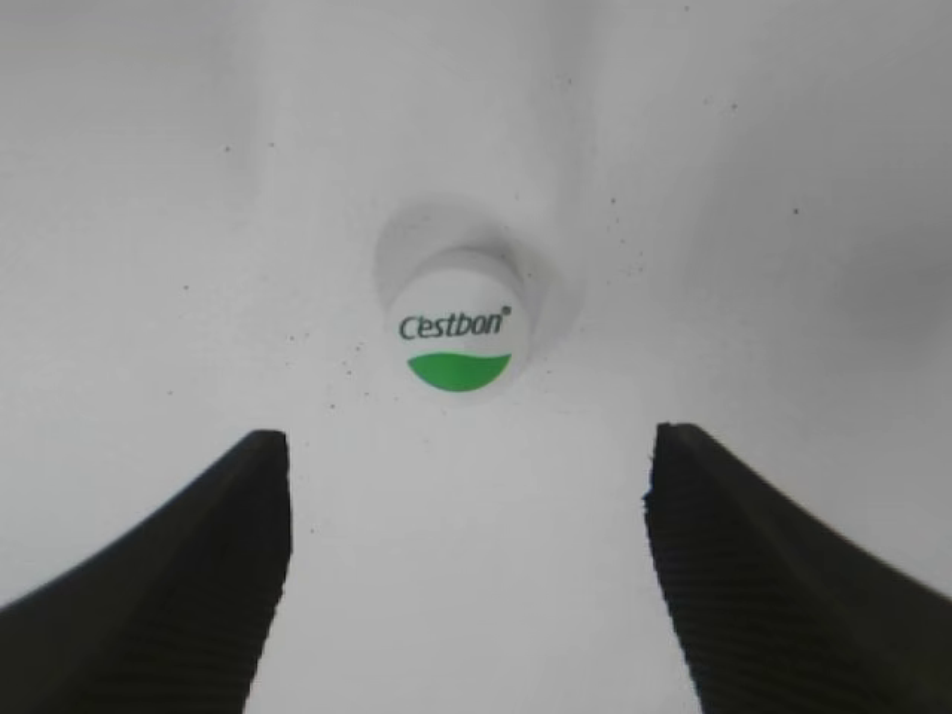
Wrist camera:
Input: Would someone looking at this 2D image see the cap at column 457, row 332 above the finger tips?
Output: yes
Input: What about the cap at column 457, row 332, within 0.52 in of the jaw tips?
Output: no
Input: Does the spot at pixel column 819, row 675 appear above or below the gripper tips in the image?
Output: below
